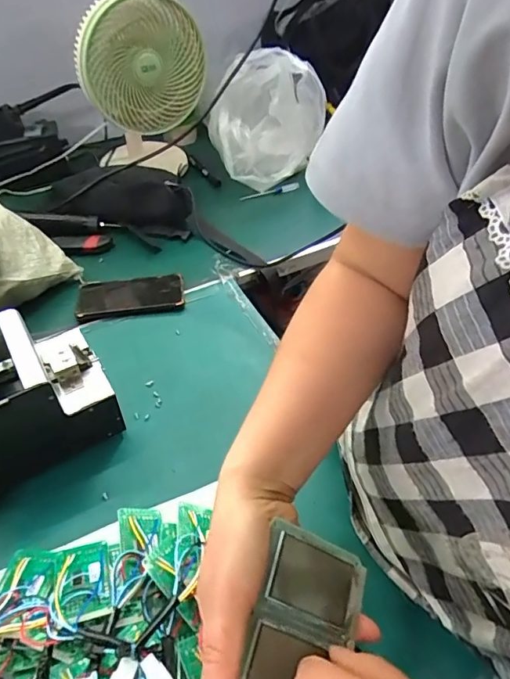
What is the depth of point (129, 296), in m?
0.748
